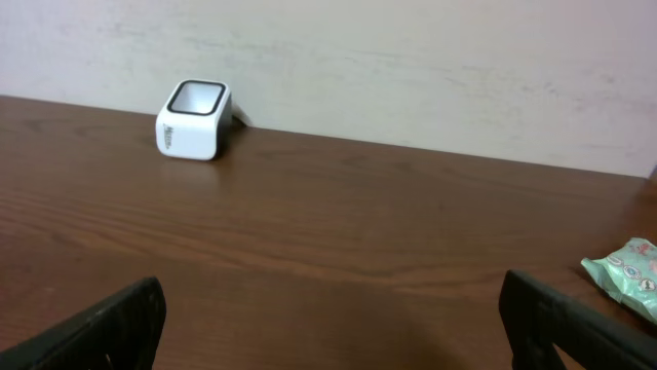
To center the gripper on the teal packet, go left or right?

right

